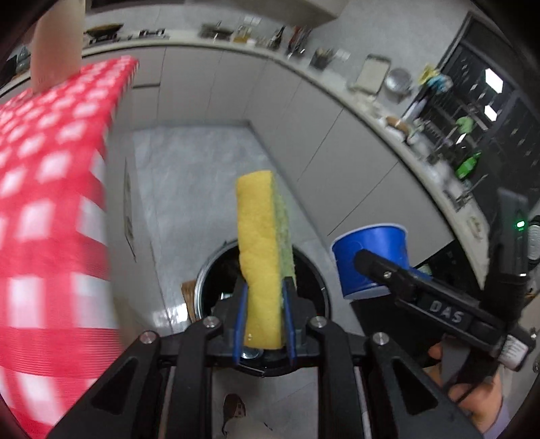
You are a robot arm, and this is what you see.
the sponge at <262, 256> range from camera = 0.111m
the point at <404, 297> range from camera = 0.113m
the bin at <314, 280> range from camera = 0.391m
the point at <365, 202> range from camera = 0.998m
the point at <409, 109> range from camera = 1.014m
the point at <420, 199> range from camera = 0.714m
